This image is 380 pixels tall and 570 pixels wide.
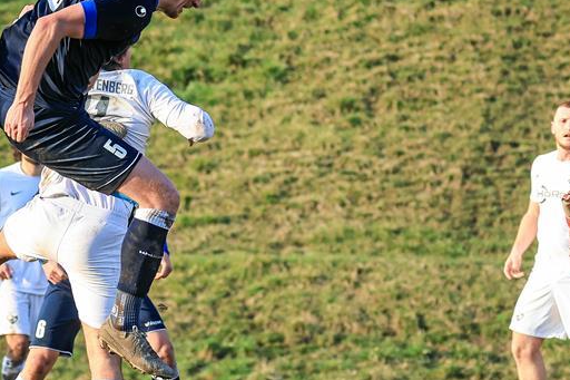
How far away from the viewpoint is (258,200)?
1465 inches

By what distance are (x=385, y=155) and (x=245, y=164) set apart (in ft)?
7.15

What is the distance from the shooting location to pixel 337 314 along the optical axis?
3096cm

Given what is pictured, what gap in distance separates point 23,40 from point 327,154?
27.0 meters

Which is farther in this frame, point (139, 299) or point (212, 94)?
point (212, 94)

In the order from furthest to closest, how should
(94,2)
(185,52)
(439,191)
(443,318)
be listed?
(185,52) > (439,191) > (443,318) > (94,2)

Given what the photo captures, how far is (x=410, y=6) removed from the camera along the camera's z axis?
44.3 meters

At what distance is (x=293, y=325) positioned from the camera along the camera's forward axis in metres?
30.8

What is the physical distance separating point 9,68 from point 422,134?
89.3 ft

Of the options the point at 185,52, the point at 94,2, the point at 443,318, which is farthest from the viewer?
the point at 185,52

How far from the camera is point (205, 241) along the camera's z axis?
35.6m

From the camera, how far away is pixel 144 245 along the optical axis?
11.6m

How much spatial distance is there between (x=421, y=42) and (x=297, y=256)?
32.2 feet

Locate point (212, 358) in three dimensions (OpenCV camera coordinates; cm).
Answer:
(-85, 197, 3017)

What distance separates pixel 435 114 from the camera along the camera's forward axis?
1561 inches

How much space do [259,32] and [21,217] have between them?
32008 mm

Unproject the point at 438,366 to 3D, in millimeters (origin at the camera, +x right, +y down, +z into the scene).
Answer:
(1725, 1982, 29052)

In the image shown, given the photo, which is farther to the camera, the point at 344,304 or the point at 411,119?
the point at 411,119

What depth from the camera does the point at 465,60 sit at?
136 feet

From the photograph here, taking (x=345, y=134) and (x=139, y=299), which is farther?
(x=345, y=134)

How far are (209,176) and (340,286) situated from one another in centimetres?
699

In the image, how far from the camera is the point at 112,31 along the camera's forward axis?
1131 cm

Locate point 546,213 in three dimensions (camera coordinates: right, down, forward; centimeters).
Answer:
(183, 16, 1805)
